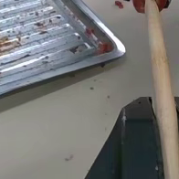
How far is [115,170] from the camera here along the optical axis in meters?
0.07

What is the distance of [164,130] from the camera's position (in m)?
0.08

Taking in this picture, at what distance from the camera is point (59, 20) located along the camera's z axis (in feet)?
0.96

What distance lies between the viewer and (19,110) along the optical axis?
221 millimetres

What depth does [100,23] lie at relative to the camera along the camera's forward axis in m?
0.28

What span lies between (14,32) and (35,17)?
0.03 meters

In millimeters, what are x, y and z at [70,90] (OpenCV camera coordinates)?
(-12, 1, 236)

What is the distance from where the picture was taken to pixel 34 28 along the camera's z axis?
0.28 meters

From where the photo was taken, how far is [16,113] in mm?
219

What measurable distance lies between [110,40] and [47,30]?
0.164 ft

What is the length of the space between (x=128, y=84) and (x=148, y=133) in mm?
171

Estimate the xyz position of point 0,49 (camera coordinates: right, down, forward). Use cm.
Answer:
(-6.1, -2.8, 26.0)

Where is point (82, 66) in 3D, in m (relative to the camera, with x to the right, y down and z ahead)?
(-0.004, -0.016, 0.248)

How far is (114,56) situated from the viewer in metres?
0.26

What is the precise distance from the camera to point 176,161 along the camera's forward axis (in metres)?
0.07
